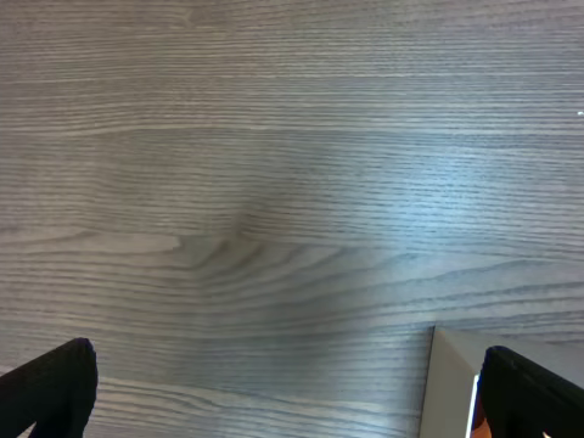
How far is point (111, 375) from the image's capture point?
1.080ft

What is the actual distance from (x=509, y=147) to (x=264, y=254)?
201 millimetres

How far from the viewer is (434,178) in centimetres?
29.8

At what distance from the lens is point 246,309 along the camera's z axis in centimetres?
31.6

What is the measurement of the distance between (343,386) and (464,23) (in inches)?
11.47

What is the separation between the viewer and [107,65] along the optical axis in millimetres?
330

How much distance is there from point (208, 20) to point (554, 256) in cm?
32.3

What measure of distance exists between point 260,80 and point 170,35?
8.5cm

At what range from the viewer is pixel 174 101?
323 mm

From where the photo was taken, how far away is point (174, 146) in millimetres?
323

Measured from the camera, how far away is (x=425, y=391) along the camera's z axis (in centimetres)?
29.9

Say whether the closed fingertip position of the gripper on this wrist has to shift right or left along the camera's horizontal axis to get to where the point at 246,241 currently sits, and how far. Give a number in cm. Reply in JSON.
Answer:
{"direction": "left", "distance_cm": 3.5}

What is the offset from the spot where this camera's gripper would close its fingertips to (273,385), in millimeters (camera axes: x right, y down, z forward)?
(-14, 98, 218)

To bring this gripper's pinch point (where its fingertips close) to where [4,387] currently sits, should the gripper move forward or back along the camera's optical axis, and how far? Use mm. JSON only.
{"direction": "back", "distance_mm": 27}

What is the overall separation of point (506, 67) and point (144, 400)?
1.273ft

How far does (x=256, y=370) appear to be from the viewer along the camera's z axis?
0.315 metres

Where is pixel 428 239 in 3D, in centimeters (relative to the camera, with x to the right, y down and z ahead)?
(10.3, 1.5, 29.9)

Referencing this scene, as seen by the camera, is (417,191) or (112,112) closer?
(417,191)

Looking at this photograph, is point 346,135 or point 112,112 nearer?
point 346,135

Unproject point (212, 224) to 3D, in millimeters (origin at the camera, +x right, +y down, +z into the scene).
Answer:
(-64, 4, 319)

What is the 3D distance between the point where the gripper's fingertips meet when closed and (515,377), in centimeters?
4.9

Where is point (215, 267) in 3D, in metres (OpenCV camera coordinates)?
(-0.061, 0.039, 0.319)

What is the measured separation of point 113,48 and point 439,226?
0.991 feet

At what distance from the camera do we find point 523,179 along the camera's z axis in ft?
0.953
